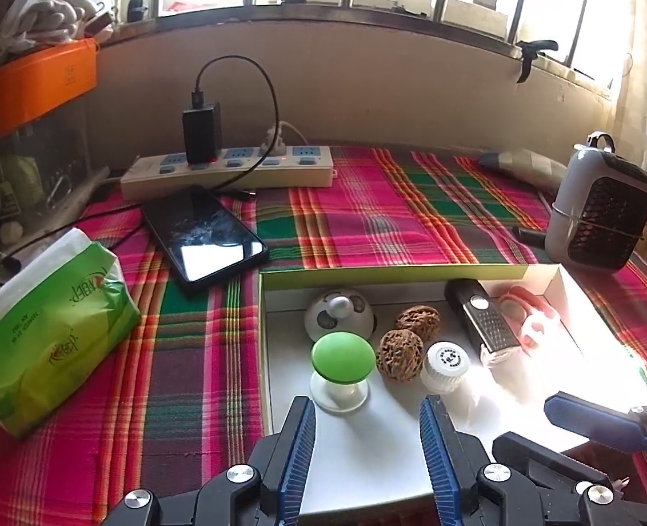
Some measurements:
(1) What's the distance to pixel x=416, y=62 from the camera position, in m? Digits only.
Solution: 0.463
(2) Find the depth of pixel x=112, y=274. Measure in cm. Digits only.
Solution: 20.3
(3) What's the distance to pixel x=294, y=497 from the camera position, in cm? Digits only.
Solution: 7.3
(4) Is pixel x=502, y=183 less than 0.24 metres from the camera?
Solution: No
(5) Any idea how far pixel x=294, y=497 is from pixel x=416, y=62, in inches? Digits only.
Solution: 21.9
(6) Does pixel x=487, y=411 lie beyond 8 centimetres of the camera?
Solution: Yes
